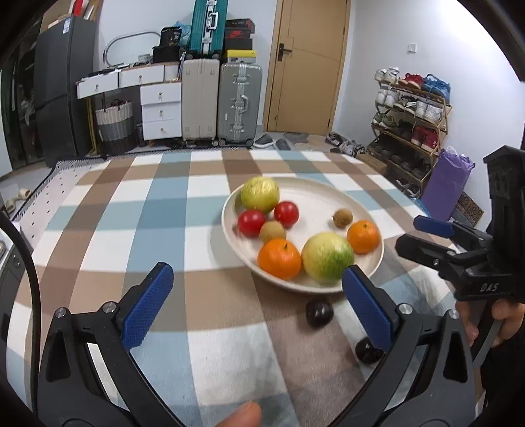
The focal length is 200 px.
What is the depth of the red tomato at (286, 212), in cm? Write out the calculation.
Real size: about 3.4 cm
Opposite edges: (277, 205), (297, 221)
Size in the image = sqrt((297 - 277)^2 + (221 - 205)^2) = 26 px
Distance = focal length * real size / size in the image = 200 * 3.4 / 26 = 26.2 cm
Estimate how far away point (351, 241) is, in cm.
23.8
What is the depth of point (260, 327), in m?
0.165
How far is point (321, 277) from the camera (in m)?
0.184
